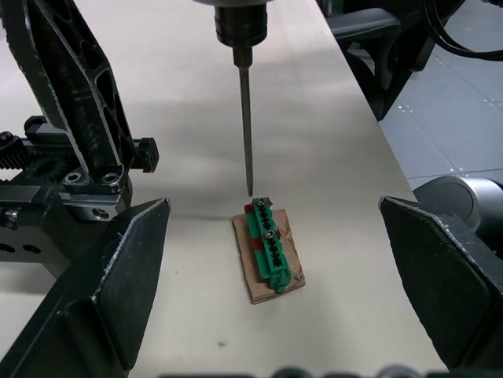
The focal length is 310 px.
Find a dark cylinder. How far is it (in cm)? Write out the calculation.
Position in the image: (241, 25)
Endpoints: (216, 28), (266, 24)
Span in pixels = √((266 - 216)² + (28 - 24)²) = 50 px
True span ≈ 1.7 cm
Distance from the camera = focal length × true span / span in pixels = 310 × 1.7 / 50 = 10.5 cm
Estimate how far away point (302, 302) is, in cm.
14.3
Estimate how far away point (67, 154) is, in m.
0.124
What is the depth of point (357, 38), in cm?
66.4
